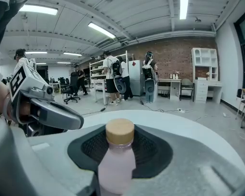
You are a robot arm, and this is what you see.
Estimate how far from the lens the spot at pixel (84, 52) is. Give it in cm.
Looks like 410.2 centimetres.
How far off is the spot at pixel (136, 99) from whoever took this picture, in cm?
Estimated at 269.6 centimetres.
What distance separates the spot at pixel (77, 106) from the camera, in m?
About 2.207 metres from the camera.
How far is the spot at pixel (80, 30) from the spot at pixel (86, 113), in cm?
Roughly 322.1 centimetres.
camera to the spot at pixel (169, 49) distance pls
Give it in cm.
It's roughly 233.0 centimetres from the lens.
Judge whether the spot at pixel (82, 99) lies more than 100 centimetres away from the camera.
Yes.
